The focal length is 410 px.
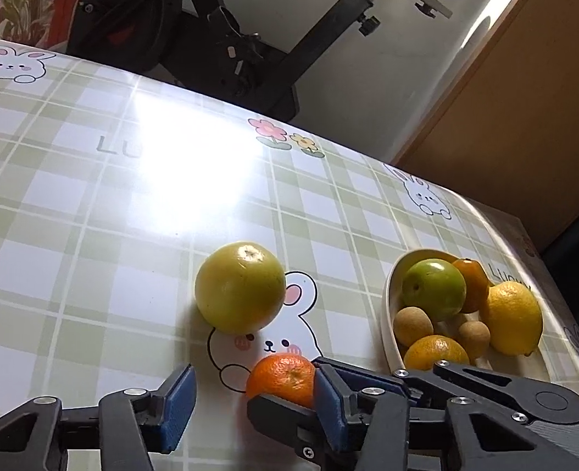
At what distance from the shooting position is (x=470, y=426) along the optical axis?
7.7 cm

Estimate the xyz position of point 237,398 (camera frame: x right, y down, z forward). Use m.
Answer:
(-0.024, 0.077, 0.184)

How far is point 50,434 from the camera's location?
0.066m

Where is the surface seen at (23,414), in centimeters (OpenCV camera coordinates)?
(-5.9, 3.9, 7.1)

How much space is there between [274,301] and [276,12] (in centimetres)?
118.1

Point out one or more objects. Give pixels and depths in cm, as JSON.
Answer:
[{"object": "cream plate", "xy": [389, 312], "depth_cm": 23.9}, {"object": "mandarin", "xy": [282, 381], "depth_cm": 16.9}, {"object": "larger yellow-green fruit", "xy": [240, 288], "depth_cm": 18.6}]

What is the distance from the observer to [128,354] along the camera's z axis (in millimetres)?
172

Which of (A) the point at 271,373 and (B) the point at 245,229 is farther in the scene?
(B) the point at 245,229

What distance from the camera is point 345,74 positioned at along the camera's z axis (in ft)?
3.931

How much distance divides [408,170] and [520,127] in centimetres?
20.6

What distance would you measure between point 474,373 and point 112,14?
44.63 inches

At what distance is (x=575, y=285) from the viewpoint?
573 mm

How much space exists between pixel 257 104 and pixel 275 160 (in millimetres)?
700

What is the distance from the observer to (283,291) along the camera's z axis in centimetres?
20.1

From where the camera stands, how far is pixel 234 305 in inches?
7.36

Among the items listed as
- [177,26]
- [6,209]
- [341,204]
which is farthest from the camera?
[177,26]

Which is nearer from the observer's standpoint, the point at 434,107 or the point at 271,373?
the point at 271,373

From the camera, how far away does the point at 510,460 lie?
0.060 meters
